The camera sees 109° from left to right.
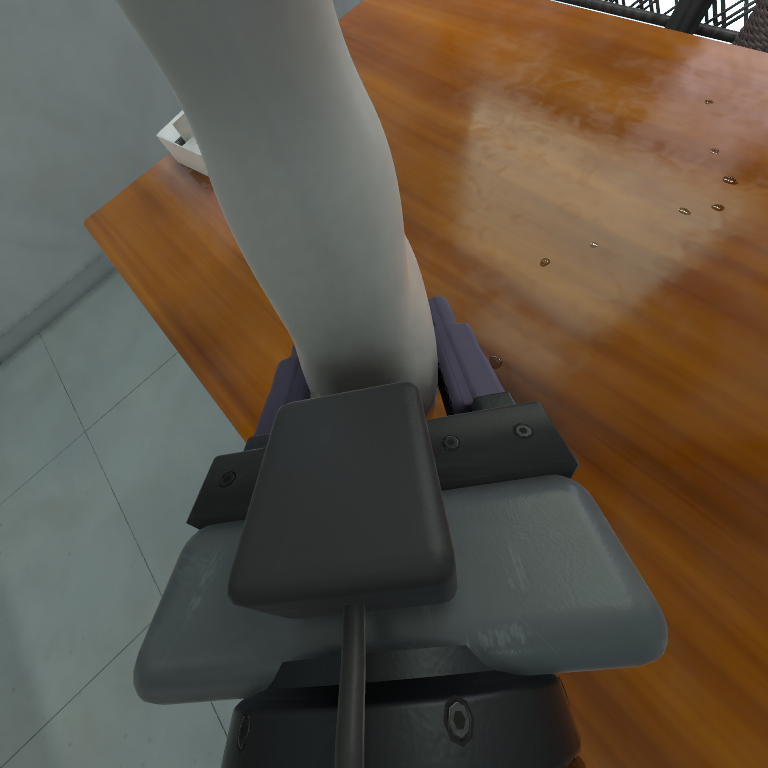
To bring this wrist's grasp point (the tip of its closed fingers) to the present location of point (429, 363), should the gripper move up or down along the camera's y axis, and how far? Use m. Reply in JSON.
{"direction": "down", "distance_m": 0.023}

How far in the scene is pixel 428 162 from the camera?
1.245ft

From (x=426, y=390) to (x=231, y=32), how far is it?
8.5 centimetres

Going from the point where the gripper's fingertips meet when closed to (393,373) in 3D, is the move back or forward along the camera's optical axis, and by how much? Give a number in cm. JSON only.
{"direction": "back", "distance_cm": 7.5}

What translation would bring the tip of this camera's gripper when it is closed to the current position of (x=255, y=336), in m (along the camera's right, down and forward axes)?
(-0.155, -0.030, 0.184)

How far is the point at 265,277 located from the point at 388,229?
1.14 inches

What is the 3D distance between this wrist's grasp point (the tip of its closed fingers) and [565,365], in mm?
220

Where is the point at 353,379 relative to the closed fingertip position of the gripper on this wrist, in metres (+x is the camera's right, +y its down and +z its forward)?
(-0.004, 0.028, -0.077)

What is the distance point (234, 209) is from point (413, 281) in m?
0.052

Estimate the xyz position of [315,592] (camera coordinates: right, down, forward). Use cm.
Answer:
(-0.9, 2.7, 3.5)

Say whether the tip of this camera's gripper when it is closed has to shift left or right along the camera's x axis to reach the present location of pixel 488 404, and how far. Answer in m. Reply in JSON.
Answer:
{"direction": "right", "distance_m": 0.038}

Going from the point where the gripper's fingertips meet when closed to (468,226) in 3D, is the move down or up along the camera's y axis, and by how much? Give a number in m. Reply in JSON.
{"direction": "up", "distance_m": 0.166}

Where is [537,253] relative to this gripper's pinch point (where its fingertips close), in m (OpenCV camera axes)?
(0.182, -0.120, 0.157)

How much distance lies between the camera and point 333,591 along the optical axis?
35 millimetres

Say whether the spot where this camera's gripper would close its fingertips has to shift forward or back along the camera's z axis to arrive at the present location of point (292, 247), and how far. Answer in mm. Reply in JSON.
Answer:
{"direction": "back", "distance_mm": 102}

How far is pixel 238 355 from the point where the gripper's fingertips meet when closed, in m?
0.251

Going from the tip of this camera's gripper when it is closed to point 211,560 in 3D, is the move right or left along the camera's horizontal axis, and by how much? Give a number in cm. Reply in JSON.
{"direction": "left", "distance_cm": 3.2}

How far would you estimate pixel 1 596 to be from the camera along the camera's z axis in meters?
1.079

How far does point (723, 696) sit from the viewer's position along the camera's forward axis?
0.191m

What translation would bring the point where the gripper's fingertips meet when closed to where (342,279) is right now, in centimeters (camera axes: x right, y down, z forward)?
(-0.4, 0.7, -9.7)
